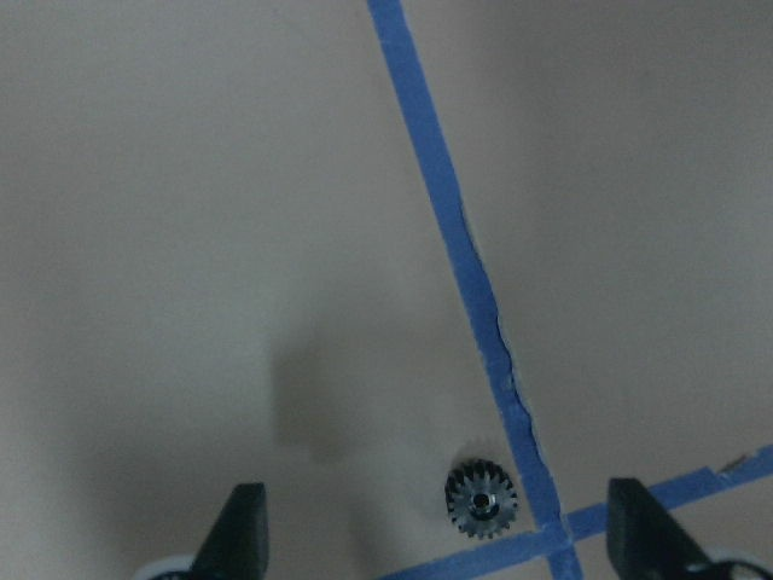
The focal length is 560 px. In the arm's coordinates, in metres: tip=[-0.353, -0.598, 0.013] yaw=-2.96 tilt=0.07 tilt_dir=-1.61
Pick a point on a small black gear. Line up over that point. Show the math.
Small black gear: pixel (481, 498)
Where the gripper would land: (427, 467)
Offset right in the image ≈ 0.016 m
Offset up in the image ≈ -0.010 m
Image right, in the arm's axes = (cos(yaw), sin(yaw)) = (cos(-2.96), sin(-2.96)) = (-0.984, -0.181)
Image up, in the arm's axes = (-sin(yaw), cos(yaw)) = (0.181, -0.984)
Move = offset right · image right + offset up · image up = 0.016 · (-0.984, -0.181) + (-0.010) · (0.181, -0.984) = (-0.018, 0.007) m
New position = tip + move = (-0.353, -0.598) + (-0.018, 0.007) = (-0.371, -0.591) m
Length of the move = √((-0.018)² + 0.007²) = 0.019 m
Lined up already (within 0.02 m)? 0.019 < 0.02, so yes
